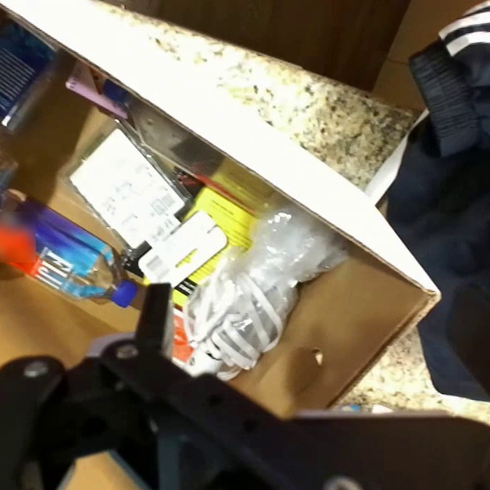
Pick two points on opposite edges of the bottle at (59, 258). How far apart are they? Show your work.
Actual size ~ 7.6 cm
Endpoints: (46, 286), (77, 225)
Apparent size = sqrt((77 - 46)**2 + (286 - 225)**2) = 68 px
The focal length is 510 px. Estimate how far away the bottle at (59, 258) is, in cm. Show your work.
Distance from the camera = focal length * actual size / apparent size = 510 * 7.6 / 68 = 57.0 cm
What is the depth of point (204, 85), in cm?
49.8
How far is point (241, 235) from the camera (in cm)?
52.5
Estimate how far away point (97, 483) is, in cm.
44.2
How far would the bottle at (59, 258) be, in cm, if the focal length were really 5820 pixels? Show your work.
Distance from the camera = focal length * actual size / apparent size = 5820 * 7.6 / 68 = 650.5 cm
